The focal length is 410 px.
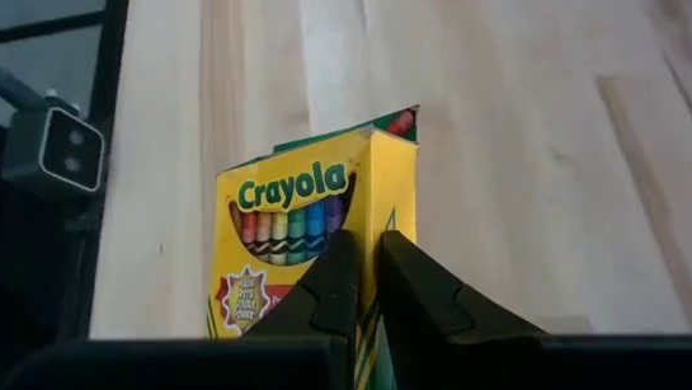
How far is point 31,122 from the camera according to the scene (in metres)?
0.231

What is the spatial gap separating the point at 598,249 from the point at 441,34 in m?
0.164

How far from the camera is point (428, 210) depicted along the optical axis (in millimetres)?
241

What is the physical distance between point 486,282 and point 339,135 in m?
0.146

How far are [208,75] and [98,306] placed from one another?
0.169 meters

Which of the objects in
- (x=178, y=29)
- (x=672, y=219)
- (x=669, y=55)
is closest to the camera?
(x=672, y=219)

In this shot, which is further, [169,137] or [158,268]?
[169,137]

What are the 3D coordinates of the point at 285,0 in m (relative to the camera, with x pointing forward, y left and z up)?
(0.307, 0.046, 0.147)

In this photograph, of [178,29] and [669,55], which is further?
[178,29]

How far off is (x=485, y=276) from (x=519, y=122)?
0.315 feet

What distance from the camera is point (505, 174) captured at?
9.52 inches

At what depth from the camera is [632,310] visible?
211mm

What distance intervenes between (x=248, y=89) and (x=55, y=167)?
4.95 inches

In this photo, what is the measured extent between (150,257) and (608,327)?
25.9 cm

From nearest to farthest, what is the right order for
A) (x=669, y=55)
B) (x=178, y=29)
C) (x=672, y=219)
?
(x=672, y=219), (x=669, y=55), (x=178, y=29)

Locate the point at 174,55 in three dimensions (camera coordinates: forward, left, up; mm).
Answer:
(304, 129, 105)

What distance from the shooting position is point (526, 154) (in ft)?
0.801

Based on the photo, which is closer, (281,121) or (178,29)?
(281,121)

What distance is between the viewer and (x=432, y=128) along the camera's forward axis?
0.257 meters

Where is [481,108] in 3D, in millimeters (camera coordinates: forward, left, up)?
(257, -84, 54)

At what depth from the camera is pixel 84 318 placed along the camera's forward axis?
9.68 inches

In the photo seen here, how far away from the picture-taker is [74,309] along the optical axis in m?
0.248

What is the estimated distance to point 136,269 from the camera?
0.830ft
